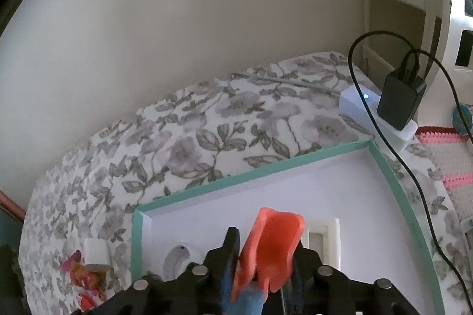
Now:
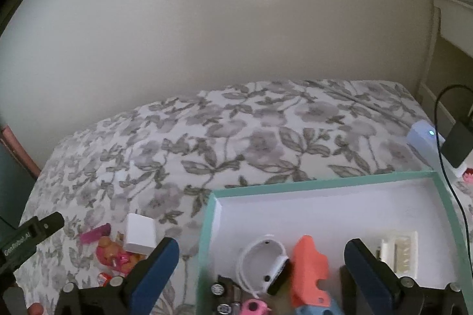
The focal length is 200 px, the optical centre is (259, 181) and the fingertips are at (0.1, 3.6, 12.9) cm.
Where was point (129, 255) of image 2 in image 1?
[91, 274]
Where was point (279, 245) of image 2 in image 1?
[187, 249]
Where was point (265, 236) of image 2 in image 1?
[178, 243]
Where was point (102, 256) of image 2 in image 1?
[75, 279]
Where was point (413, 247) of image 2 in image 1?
[332, 237]
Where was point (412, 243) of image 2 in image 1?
[330, 232]
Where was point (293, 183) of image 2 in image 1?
[206, 184]
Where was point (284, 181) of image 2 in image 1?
[200, 184]
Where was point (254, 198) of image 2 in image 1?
[172, 206]
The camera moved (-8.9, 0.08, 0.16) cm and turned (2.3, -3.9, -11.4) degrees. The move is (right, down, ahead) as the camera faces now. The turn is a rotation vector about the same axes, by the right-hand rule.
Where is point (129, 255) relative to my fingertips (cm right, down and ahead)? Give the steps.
Match in image 1: (91, 274)
Lens distortion: too large to triangulate
Depth by eye ≈ 19.4 cm
Right of the camera ≈ -16.0 cm
Down from the camera ≈ 9.1 cm
Offset = (right, down, depth) − fingertips = (-16.0, 9.1, 19.4) − (0.1, 3.6, 12.9) = (-16.1, 5.5, 6.5) cm
If I closed now, would that point be between the fingertips? no
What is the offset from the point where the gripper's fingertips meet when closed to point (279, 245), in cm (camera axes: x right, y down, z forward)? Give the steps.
Match in image 1: (187, 249)
Lens distortion: too large to triangulate
Depth by eye ≈ 17.8 cm
Right of the camera ≈ 1.8 cm
Down from the camera ≈ 5.9 cm
Offset = (right, down, depth) − fingertips = (1.8, 5.9, 17.8) − (0.1, 3.6, 12.9) = (1.7, 2.3, 4.9) cm
If I closed now, would that point be between the fingertips? no
